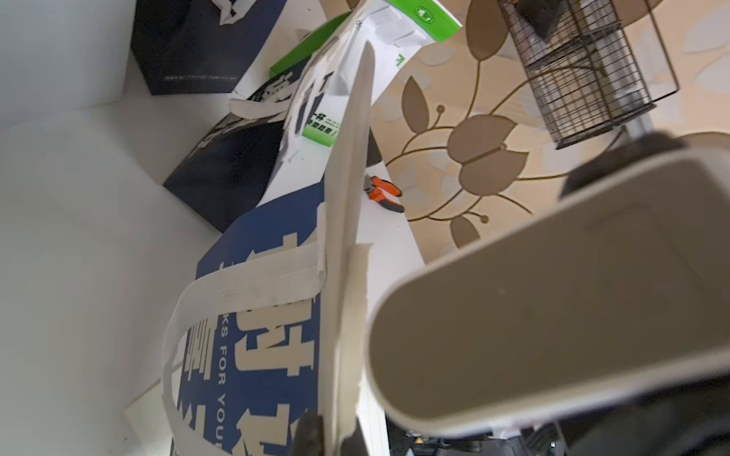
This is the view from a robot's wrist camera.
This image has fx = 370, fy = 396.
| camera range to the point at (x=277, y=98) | 0.349 m |
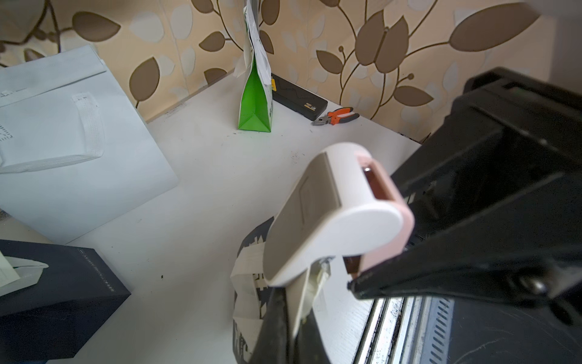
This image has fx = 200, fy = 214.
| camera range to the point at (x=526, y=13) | 0.417 m |
